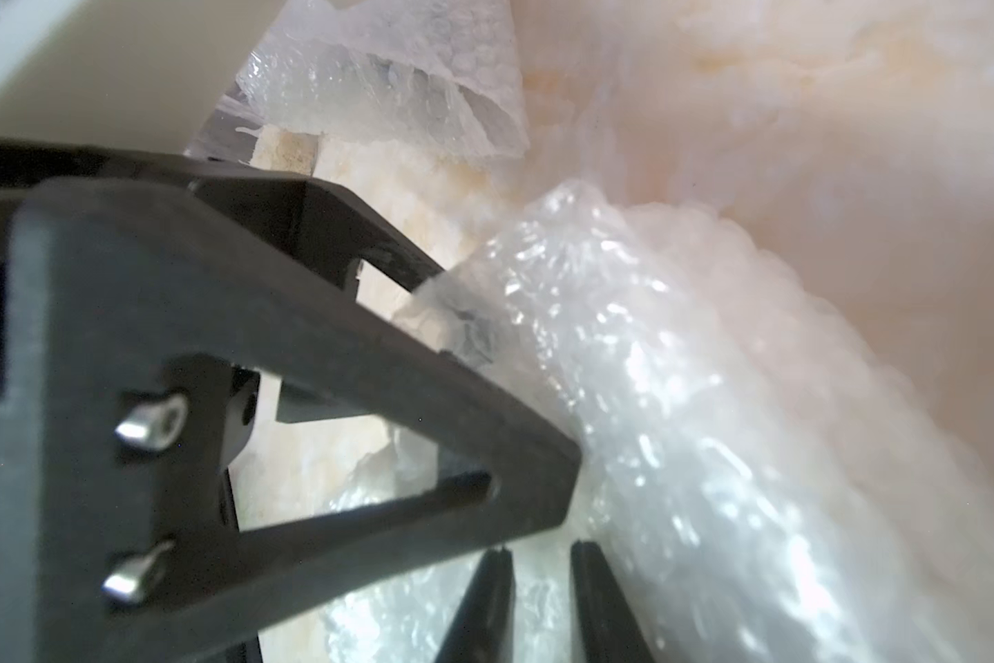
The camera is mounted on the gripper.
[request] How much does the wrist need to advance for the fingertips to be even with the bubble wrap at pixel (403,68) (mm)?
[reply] 157 mm
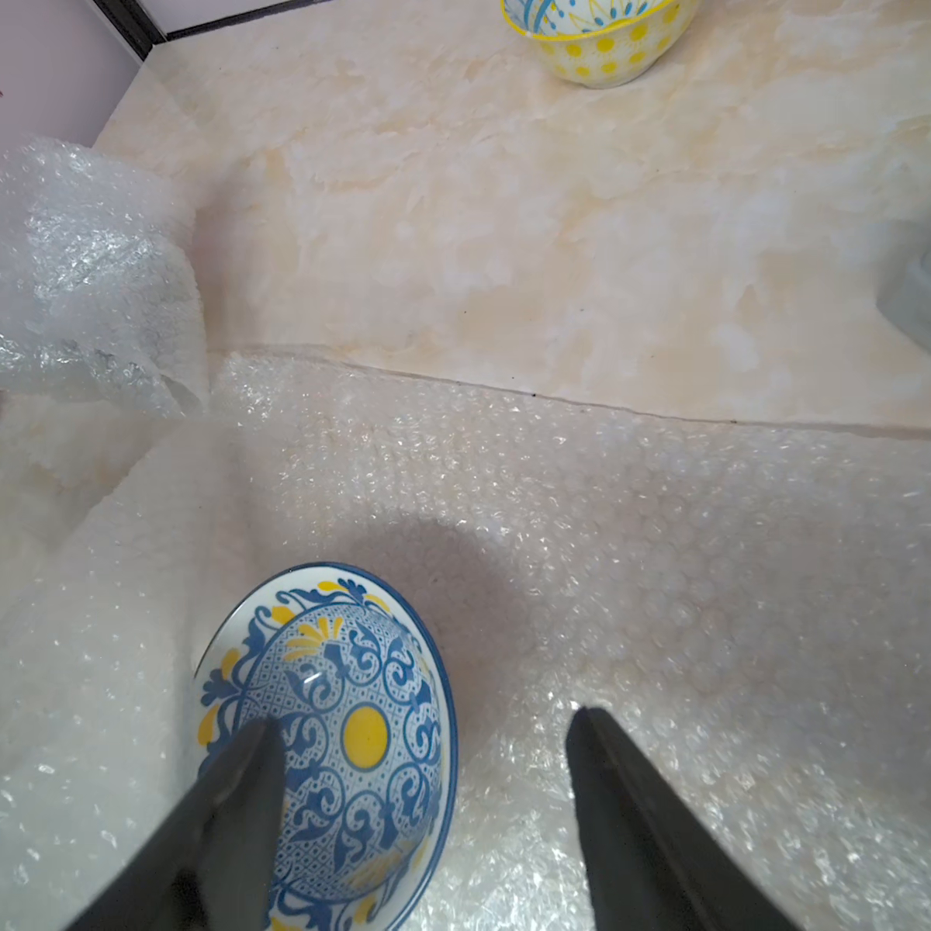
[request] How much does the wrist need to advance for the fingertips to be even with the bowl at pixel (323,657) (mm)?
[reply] 108 mm
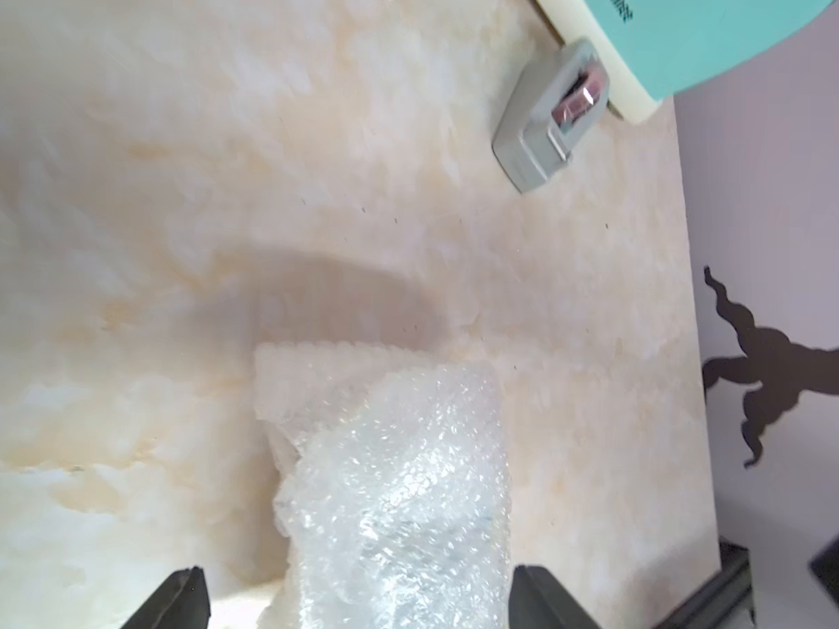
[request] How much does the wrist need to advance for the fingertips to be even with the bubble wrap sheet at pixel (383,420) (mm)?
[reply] 93 mm
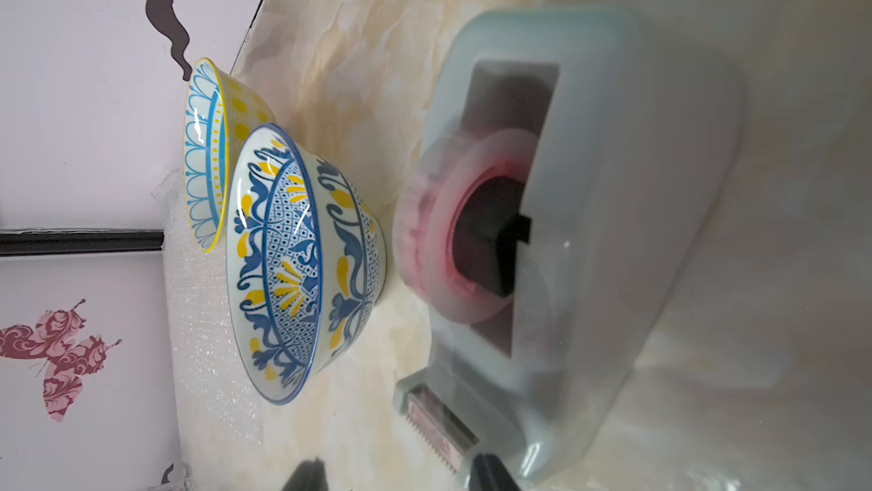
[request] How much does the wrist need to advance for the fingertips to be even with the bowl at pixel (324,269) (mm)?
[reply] 66 mm
